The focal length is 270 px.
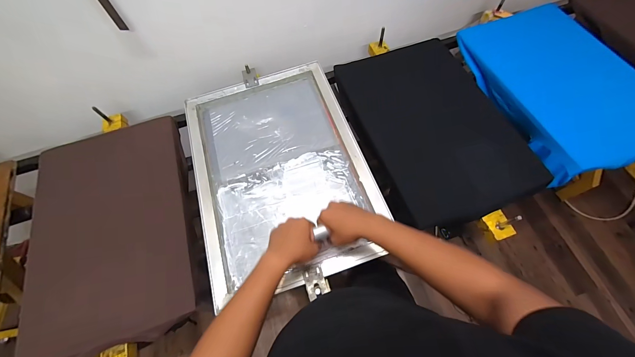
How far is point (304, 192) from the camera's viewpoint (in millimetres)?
739

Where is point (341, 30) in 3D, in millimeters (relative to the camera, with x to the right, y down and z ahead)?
(100, -616, 1108)

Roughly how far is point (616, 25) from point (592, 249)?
3.812 ft

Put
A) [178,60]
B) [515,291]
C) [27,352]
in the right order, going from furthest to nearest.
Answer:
[178,60]
[27,352]
[515,291]

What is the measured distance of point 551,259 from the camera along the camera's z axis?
4.792 feet

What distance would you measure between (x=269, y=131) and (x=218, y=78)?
16.98 inches

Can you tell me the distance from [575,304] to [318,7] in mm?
1872

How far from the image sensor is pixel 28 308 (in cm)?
62.1

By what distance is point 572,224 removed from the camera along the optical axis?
5.006 feet

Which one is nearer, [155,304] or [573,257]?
[155,304]

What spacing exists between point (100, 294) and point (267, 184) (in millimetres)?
507

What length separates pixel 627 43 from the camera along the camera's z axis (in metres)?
0.980

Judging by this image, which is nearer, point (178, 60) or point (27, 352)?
point (27, 352)

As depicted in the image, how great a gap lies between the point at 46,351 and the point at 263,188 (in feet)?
1.993

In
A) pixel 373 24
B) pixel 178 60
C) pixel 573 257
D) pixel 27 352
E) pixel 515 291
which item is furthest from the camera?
pixel 573 257

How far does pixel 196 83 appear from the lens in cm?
103.4

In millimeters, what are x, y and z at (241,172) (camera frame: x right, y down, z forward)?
(-223, -16, 778)

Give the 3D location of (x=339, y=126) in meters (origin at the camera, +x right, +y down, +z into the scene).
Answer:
(0.066, -0.156, 0.795)

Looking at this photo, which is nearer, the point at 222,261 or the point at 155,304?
the point at 222,261

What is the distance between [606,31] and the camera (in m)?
1.023

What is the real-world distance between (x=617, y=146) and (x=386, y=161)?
72.7cm

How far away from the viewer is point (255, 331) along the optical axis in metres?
0.412

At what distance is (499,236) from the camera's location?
69.8 cm
